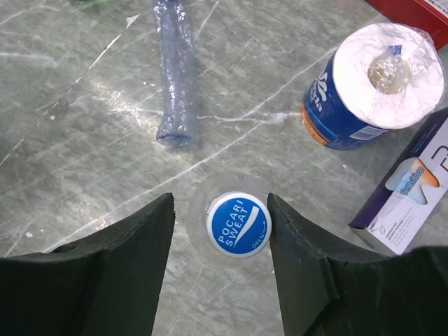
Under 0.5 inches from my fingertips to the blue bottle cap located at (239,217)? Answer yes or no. No.
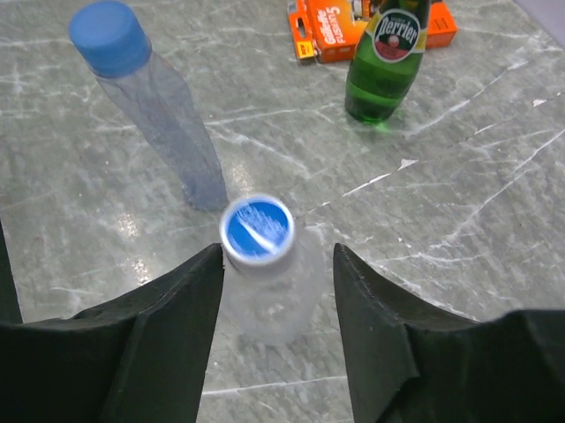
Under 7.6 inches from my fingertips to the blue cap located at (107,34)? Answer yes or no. Yes.
